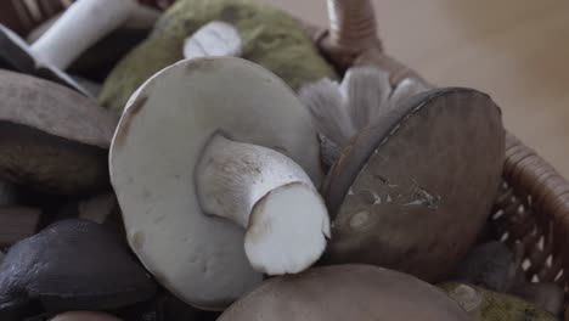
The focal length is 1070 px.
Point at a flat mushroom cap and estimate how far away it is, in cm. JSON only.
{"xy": [175, 157], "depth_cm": 41.8}
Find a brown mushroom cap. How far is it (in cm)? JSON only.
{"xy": [418, 182], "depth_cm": 40.0}
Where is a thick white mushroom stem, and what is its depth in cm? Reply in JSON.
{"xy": [264, 203], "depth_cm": 37.4}
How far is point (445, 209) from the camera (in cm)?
41.1
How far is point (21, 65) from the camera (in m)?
0.493
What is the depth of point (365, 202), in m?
0.395
